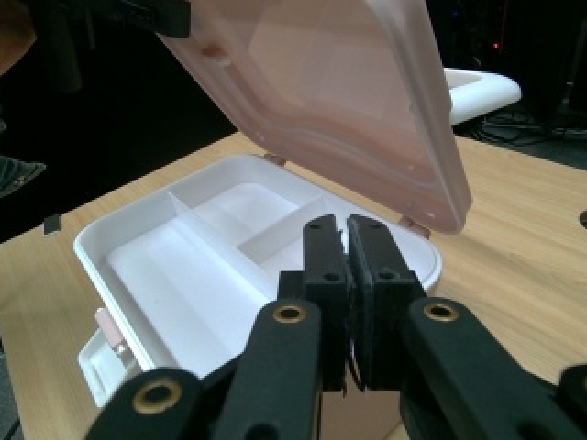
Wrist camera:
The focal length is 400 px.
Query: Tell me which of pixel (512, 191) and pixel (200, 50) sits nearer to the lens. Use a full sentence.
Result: Measured from the camera, the closer of pixel (512, 191) and pixel (200, 50) is pixel (200, 50).
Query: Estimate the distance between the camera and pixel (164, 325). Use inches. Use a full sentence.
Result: Pixel (164, 325) is at a depth of 9.7 inches.
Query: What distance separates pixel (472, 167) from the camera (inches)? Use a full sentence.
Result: The camera depth at pixel (472, 167) is 20.1 inches.
